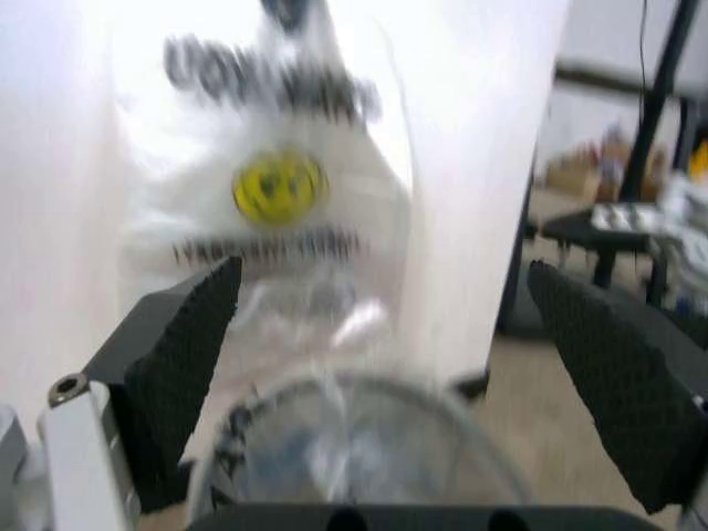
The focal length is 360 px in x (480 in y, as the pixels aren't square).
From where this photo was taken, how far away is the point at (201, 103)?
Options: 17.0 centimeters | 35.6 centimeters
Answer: 35.6 centimeters
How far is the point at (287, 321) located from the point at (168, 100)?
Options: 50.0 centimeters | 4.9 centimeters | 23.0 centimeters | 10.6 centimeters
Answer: 23.0 centimeters
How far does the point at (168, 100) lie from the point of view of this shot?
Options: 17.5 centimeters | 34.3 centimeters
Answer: 34.3 centimeters
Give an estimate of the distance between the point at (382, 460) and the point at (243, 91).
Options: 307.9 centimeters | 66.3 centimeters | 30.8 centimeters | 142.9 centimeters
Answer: 30.8 centimeters
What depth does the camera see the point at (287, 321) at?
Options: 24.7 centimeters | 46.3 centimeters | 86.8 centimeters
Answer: 46.3 centimeters
